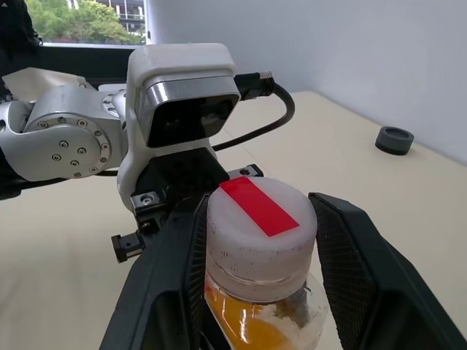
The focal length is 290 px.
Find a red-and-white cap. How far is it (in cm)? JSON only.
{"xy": [260, 227], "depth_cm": 8.9}
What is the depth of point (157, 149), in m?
0.16
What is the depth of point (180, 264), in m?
0.06
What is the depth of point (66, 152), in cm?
19.3
